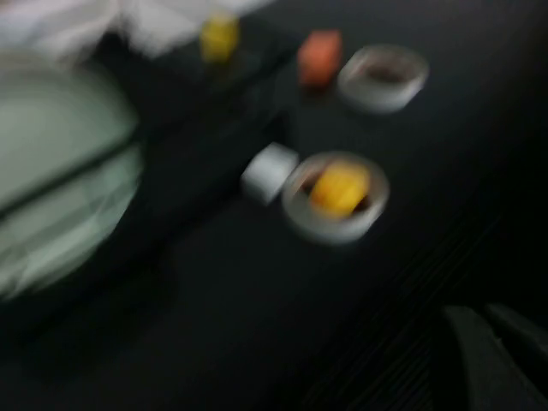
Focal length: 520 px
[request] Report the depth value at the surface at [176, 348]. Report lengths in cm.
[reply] 42.9 cm
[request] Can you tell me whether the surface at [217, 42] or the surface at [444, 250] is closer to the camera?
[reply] the surface at [444, 250]
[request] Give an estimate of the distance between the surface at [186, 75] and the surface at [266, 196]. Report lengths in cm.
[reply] 24.5 cm
